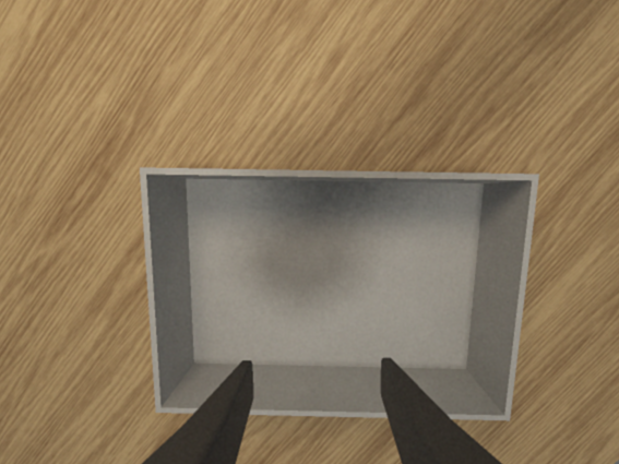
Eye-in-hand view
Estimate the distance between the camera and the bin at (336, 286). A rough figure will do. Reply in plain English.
Close to 11 inches.

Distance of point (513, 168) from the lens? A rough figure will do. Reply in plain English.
10 inches from the camera.

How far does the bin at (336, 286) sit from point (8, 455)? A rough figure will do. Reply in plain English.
Best guess: 15 inches.

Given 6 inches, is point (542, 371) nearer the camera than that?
no

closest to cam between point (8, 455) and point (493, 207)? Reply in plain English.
Point (493, 207) is in front.

